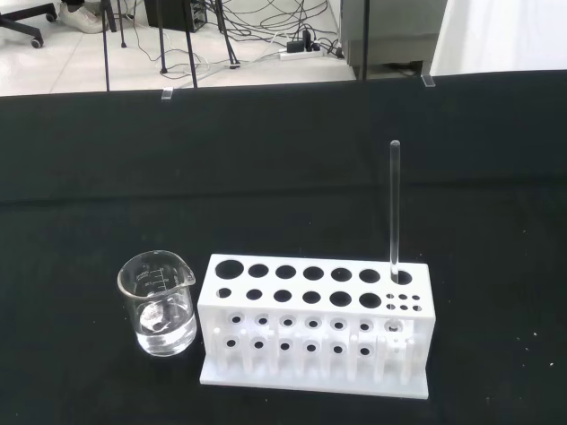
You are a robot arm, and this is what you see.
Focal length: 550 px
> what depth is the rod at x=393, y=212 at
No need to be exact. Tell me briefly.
Relative to the camera, the rod at x=393, y=212 sits at a depth of 0.50 m.
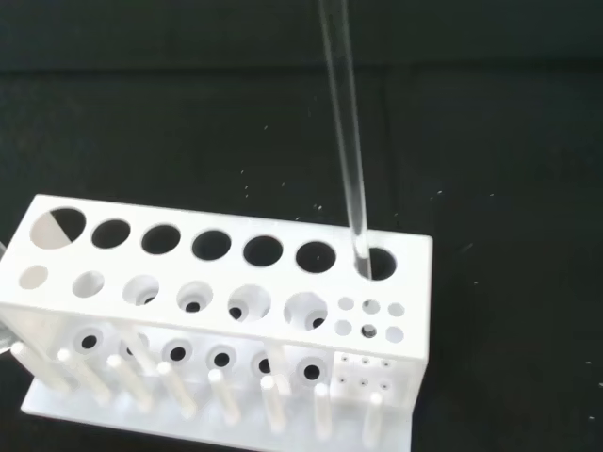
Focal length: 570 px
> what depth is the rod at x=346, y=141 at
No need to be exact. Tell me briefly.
Relative to the camera, the rod at x=346, y=141 sits at a depth of 0.23 m.
